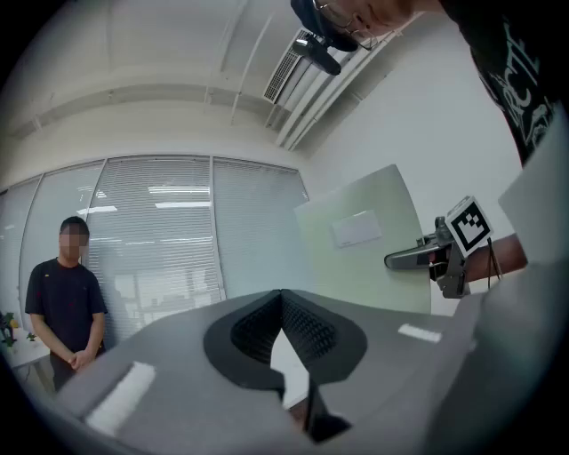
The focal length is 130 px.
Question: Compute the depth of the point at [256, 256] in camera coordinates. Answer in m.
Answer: about 1.030 meters

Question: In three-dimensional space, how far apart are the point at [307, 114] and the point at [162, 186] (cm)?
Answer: about 171.2 centimeters

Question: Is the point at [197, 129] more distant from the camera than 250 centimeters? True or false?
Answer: false

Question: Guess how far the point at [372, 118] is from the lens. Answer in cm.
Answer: about 113.9 centimeters

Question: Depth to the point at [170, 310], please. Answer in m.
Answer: about 0.610 meters

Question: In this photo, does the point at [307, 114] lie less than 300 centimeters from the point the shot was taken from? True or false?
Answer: true

